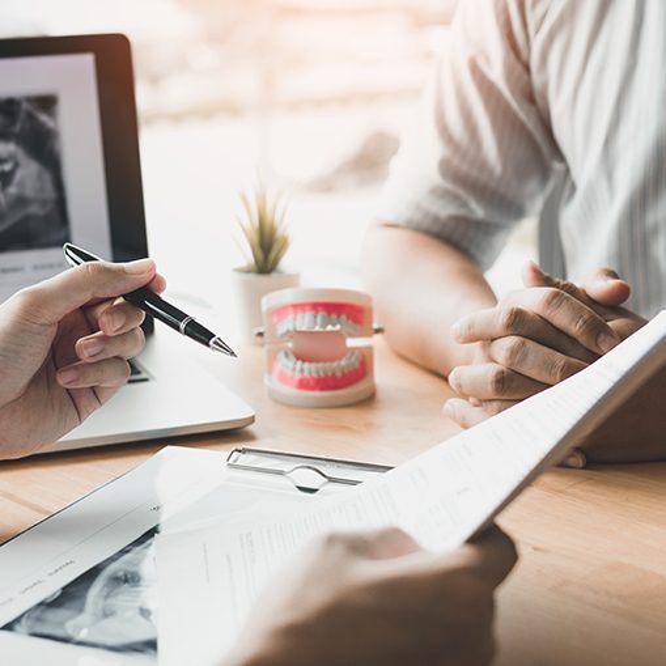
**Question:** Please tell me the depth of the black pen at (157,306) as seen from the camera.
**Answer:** Roughly 109.5 cm from the viewpoint.

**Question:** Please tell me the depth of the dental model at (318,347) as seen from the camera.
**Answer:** Roughly 125.9 cm from the viewpoint.

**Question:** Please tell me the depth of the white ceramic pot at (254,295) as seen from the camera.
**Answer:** Roughly 141.0 cm from the viewpoint.

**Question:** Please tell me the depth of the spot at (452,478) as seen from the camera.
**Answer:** Roughly 90.7 cm from the viewpoint.

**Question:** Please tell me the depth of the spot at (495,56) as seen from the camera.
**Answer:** Roughly 148.6 cm from the viewpoint.

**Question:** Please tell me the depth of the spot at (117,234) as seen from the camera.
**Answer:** Roughly 138.4 cm from the viewpoint.

